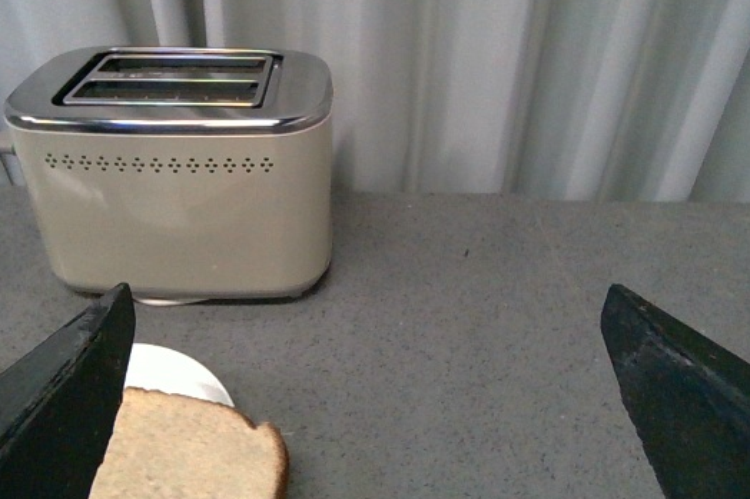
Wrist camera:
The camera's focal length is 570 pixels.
Should a planner that only sees the right half of the picture be able to grasp the toaster at column 176, row 163?
Answer:
no
Is the white plate at column 158, row 368 farther from the left or right edge of the photo?
Answer:
right
